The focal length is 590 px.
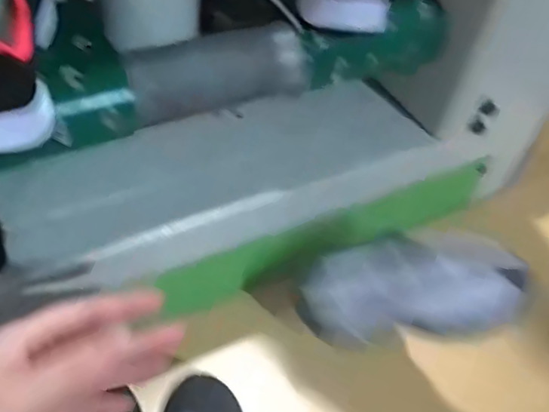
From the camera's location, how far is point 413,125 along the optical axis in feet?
1.823

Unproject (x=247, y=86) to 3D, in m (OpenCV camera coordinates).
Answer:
(-0.021, -0.091, 0.447)

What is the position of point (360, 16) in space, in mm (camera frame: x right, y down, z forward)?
(65, -144, 452)

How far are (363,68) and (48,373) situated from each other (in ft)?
1.162

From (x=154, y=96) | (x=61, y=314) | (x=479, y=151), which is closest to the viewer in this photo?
(x=61, y=314)

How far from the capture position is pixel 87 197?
0.484 meters

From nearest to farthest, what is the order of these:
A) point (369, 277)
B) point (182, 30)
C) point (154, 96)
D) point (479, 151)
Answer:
point (154, 96) < point (369, 277) < point (182, 30) < point (479, 151)

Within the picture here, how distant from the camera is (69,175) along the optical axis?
0.473 meters

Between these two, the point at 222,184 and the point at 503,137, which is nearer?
the point at 222,184

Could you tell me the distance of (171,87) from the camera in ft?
1.359

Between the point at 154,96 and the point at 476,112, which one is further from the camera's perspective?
the point at 476,112

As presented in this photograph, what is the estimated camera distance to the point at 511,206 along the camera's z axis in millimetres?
690

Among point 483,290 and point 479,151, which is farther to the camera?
point 479,151

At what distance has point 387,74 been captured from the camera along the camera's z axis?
54.2 cm

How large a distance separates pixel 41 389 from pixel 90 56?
0.808ft

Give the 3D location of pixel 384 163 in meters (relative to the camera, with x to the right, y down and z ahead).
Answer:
(0.101, -0.040, 0.552)

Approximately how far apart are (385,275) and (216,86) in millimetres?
193

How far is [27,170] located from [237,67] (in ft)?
0.603

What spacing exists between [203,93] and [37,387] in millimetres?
240

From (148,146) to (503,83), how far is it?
322 mm

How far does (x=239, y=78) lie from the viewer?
1.443 ft

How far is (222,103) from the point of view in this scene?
44.4 centimetres

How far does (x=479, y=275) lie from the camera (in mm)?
433
